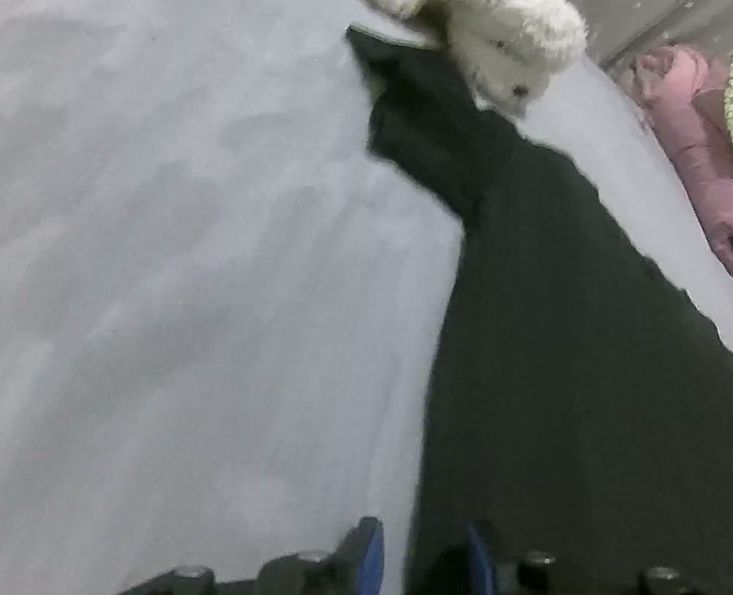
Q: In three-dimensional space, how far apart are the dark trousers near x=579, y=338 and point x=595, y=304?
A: approx. 0.052 meters
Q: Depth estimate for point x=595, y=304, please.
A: approx. 0.336 meters
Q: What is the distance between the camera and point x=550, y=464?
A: approx. 0.216 meters
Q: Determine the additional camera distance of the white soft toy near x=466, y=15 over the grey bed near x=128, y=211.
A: approx. 0.288 meters
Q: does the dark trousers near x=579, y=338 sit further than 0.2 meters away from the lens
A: yes
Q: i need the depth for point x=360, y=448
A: approx. 0.170 meters
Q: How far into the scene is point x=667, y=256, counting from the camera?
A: approx. 0.575 meters
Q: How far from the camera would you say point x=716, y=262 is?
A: approx. 0.818 meters
